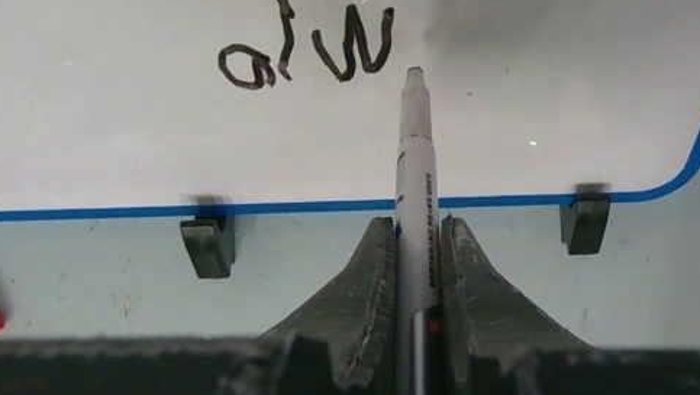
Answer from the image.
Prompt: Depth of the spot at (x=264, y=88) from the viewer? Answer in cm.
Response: 20.7 cm.

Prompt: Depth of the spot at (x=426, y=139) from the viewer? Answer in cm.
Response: 15.9 cm.

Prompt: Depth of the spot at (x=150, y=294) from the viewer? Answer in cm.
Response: 28.4 cm.

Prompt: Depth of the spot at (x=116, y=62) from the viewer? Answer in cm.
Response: 20.3 cm.

